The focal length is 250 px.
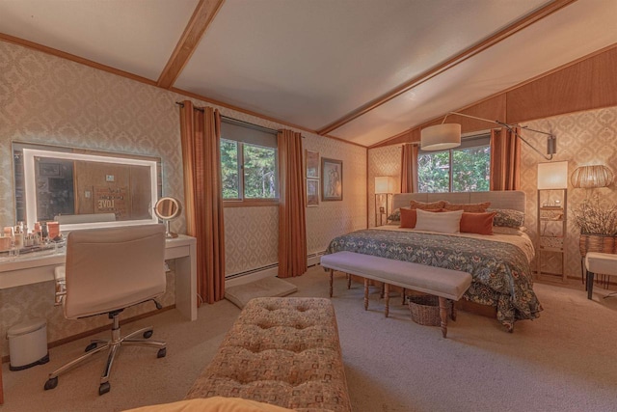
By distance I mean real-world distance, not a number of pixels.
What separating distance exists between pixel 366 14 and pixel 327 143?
2528 mm

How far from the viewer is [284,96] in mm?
3086

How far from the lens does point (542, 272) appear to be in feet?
11.9

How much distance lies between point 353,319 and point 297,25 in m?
2.63

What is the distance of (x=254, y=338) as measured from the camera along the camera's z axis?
1327mm

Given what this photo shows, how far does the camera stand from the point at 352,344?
2020 mm

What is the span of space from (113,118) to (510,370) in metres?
3.69

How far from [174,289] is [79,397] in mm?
1199

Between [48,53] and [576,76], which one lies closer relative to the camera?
[48,53]

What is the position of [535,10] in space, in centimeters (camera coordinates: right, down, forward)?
(207, -178, 232)

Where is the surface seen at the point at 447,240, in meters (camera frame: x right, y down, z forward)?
(1.51, 0.38, 2.76)

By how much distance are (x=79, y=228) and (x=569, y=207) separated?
5.63 metres

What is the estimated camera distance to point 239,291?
297 cm

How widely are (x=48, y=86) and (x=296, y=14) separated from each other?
2.02 meters

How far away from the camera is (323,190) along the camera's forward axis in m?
4.54

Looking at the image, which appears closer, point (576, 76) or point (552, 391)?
point (552, 391)

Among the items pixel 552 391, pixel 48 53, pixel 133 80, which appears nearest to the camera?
pixel 552 391

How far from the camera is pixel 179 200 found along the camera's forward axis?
8.94 feet

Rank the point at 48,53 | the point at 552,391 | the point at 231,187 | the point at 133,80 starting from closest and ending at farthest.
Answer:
1. the point at 552,391
2. the point at 48,53
3. the point at 133,80
4. the point at 231,187

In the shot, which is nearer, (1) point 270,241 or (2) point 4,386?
(2) point 4,386

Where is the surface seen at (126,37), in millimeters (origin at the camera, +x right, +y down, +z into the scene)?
(-1386, -1287, 1941)

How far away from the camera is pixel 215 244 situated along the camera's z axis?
9.41ft

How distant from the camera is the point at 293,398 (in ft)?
3.02
